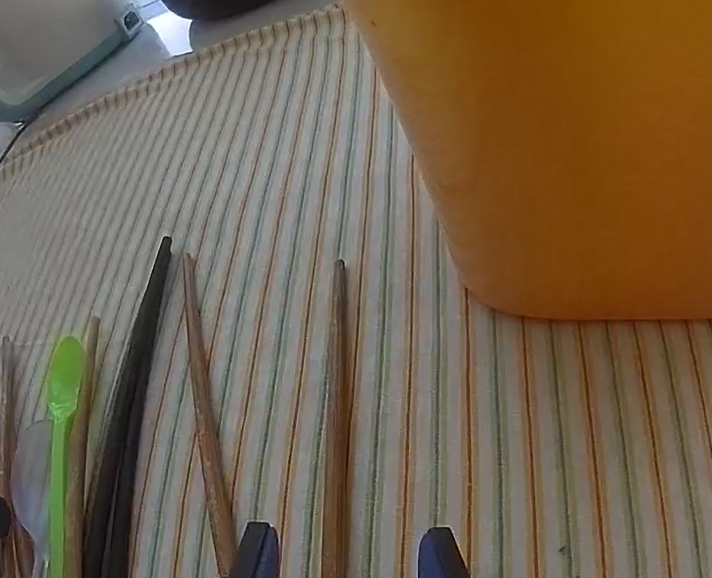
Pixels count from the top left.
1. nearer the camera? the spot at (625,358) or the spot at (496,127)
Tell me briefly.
The spot at (496,127).
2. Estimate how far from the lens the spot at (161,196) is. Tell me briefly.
I'd estimate 266 mm.
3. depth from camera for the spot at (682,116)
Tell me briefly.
Roughly 86 mm.
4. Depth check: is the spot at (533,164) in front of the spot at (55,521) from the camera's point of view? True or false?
true
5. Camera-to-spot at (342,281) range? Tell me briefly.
It's roughly 197 mm from the lens.
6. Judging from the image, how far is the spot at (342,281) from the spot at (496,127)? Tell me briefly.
The distance is about 104 mm.
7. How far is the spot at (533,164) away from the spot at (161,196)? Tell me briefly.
Close to 209 mm.
